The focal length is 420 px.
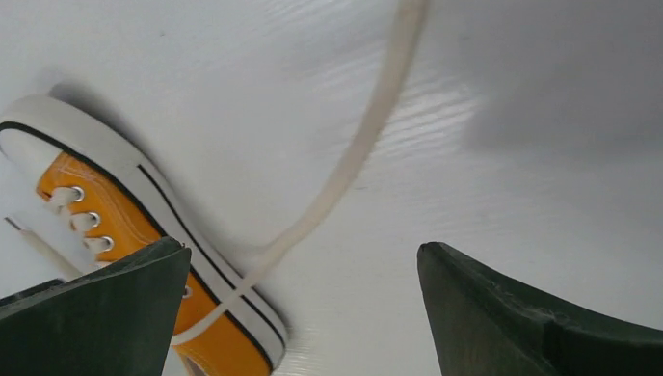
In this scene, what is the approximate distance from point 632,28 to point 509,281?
0.09 meters

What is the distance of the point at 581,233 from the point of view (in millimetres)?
178

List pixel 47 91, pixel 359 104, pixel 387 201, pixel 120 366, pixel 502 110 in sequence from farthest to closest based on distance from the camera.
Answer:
pixel 47 91 > pixel 387 201 > pixel 359 104 > pixel 502 110 > pixel 120 366

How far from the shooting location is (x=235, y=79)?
7.91 inches

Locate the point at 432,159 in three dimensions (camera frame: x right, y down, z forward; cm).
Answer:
(4.4, -1.2, 18.5)

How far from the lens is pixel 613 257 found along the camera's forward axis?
0.18 meters

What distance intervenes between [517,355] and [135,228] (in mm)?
219

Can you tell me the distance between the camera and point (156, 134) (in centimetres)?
24.4

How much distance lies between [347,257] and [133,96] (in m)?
0.15

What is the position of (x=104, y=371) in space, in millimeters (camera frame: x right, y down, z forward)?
(-49, 40, 86)

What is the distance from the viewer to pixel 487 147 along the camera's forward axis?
173 millimetres

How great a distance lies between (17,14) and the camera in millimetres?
233

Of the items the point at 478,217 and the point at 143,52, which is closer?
the point at 478,217

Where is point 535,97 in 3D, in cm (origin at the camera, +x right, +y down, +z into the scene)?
(7.4, -3.3, 15.6)

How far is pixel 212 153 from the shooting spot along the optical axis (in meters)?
0.23

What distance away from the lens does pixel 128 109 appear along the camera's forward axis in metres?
0.24

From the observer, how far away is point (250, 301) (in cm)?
28.7

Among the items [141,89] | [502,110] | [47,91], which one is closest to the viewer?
[502,110]

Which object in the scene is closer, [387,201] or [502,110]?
[502,110]

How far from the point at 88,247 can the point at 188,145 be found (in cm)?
9.0

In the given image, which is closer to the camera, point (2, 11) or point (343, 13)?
point (343, 13)

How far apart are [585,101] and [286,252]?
0.17 m
